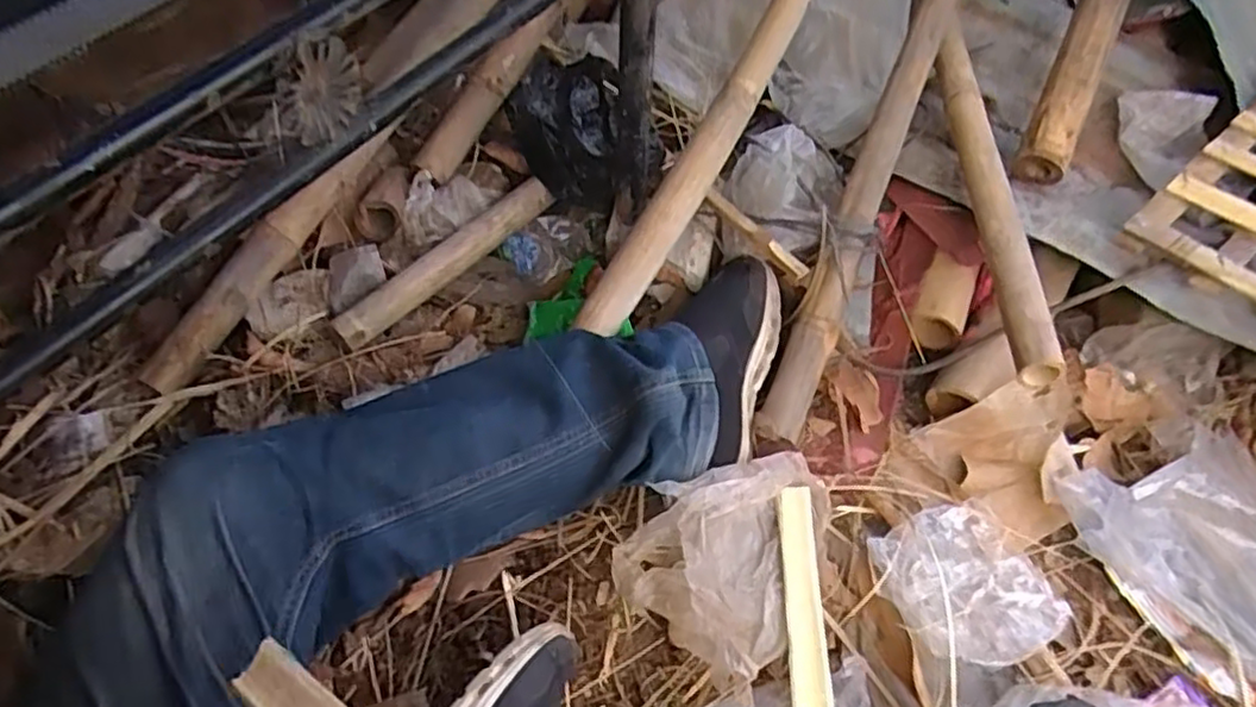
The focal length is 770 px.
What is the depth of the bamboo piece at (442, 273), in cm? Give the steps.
Endpoints: (340, 338), (546, 189)
Real size ≈ 26.6 cm
Size in pixels = √((546 - 340)² + (338 - 189)²) = 254 px
Distance from the camera = focal length × real size / size in pixels = 770 × 26.6 / 254 = 80.6 cm
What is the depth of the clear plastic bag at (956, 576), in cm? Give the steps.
Endpoints: (912, 515), (1027, 658)
Real size ≈ 15.1 cm
Size in pixels = √((1027 - 912)² + (658 - 515)²) = 184 px
Distance from the camera = focal length × real size / size in pixels = 770 × 15.1 / 184 = 63.2 cm
